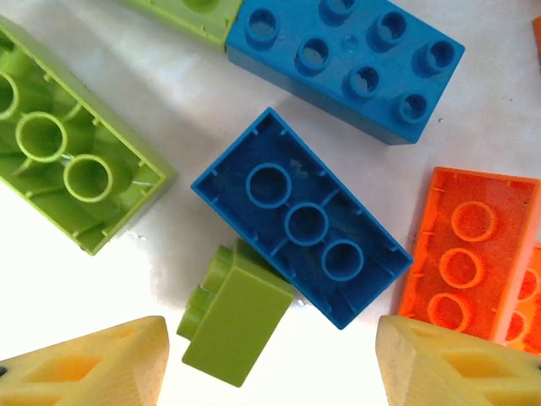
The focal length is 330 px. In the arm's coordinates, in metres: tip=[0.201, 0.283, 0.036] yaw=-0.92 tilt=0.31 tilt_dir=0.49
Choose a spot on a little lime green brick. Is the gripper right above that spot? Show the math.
Little lime green brick: pixel (235, 310)
Spot straight below the gripper: (272, 332)
Offset right in the picture ~ -0.010 m
Offset up in the picture ~ 0.007 m
Picture right, in the arm's axes = (cos(yaw), sin(yaw)) = (cos(-0.92), sin(-0.92)) = (0.606, -0.796)
Picture up, in the arm's axes = (-sin(yaw), cos(yaw)) = (0.796, 0.606)
Move = offset right * picture right + offset up * picture up = -0.010 * (0.606, -0.796) + 0.007 * (0.796, 0.606) = (0.000, 0.012) m
Target = tip + move = (0.201, 0.283) + (0.000, 0.012) = (0.201, 0.295) m
Distance to move = sqrt(0.000**2 + 0.012**2) = 0.012 m
Lined up (within 0.02 m)? 0.012 < 0.02, so yes
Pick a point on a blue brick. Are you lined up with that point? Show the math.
Blue brick: pixel (269, 186)
Spot straight below the gripper: (272, 332)
Offset right in the picture ~ 0.000 m
Offset up in the picture ~ 0.040 m
Picture right, in the arm's axes = (cos(yaw), sin(yaw)) = (cos(-0.92), sin(-0.92)) = (0.606, -0.796)
Picture up, in the arm's axes = (-sin(yaw), cos(yaw)) = (0.796, 0.606)
Move = offset right * picture right + offset up * picture up = 0.000 * (0.606, -0.796) + 0.040 * (0.796, 0.606) = (0.032, 0.024) m
Target = tip + move = (0.201, 0.283) + (0.032, 0.024) = (0.233, 0.307) m
Distance to move = sqrt(0.032**2 + 0.024**2) = 0.040 m
Lined up (within 0.02 m)? 0.040 >= 0.02, so no
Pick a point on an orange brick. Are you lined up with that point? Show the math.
Orange brick: pixel (476, 237)
Spot straight below the gripper: (272, 332)
Offset right in the picture ~ 0.066 m
Offset up in the picture ~ 0.023 m
Picture right, in the arm's axes = (cos(yaw), sin(yaw)) = (cos(-0.92), sin(-0.92)) = (0.606, -0.796)
Picture up, in the arm's axes = (-sin(yaw), cos(yaw)) = (0.796, 0.606)
Move = offset right * picture right + offset up * picture up = 0.066 * (0.606, -0.796) + 0.023 * (0.796, 0.606) = (0.058, -0.039) m
Target = tip + move = (0.201, 0.283) + (0.058, -0.039) = (0.259, 0.244) m
Distance to move = sqrt(0.058**2 + (-0.039)**2) = 0.070 m
Lined up (within 0.02 m)? 0.070 >= 0.02, so no
